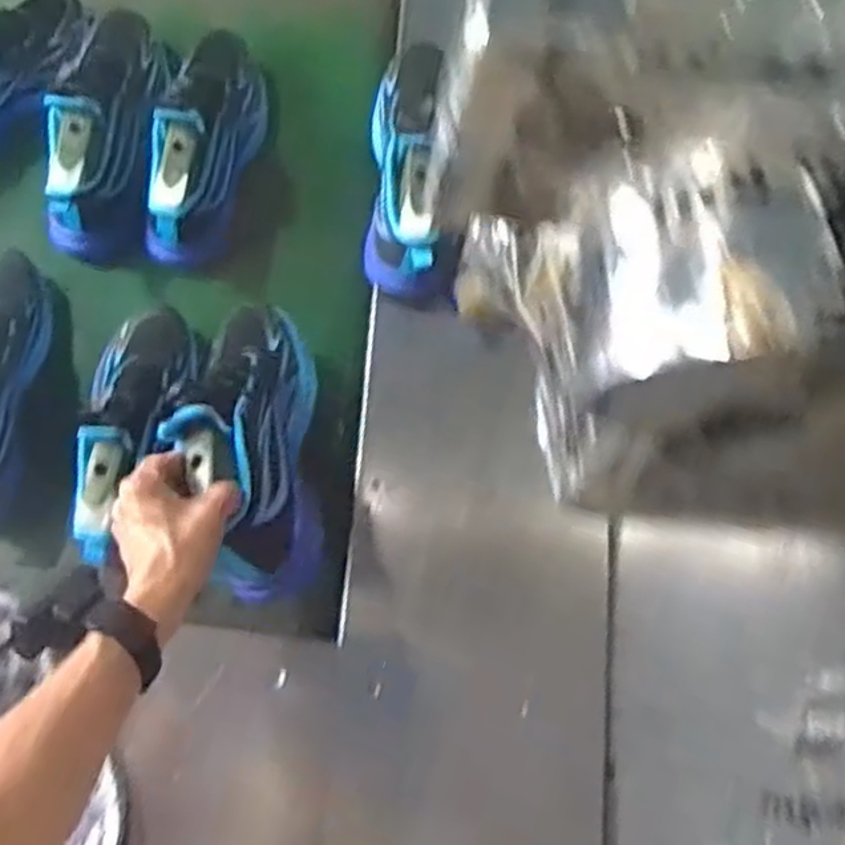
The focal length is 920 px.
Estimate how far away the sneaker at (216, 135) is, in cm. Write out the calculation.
Edges: (244, 41), (154, 262)
True size across the line of sight: about 24.7 cm
Size in the image = sqrt((244 - 154)^2 + (262 - 41)^2) = 239 px
Distance from the camera = focal length * true size / size in the image = 920 * 24.7 / 239 = 95.1 cm
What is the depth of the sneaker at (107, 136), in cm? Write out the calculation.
Edges: (120, 8), (78, 259)
True size across the line of sight: about 26.6 cm
Size in the image = sqrt((120 - 78)^2 + (259 - 8)^2) = 254 px
Distance from the camera = focal length * true size / size in the image = 920 * 26.6 / 254 = 96.3 cm
